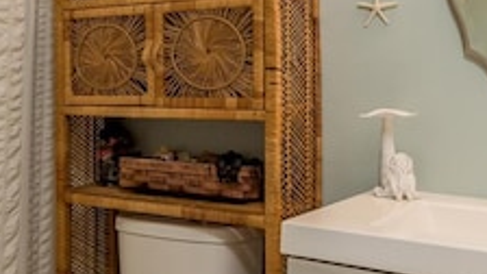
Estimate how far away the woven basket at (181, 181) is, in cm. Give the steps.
Edge pixels: (118, 172), (263, 183)
True size ≈ 38.2 cm
Size in the image = √((263 − 118)² + (183 − 172)²) = 145 px
Focal length ≈ 690 px
Depth = focal length × true size / size in the image = 690 × 38.2 / 145 = 181.8 cm
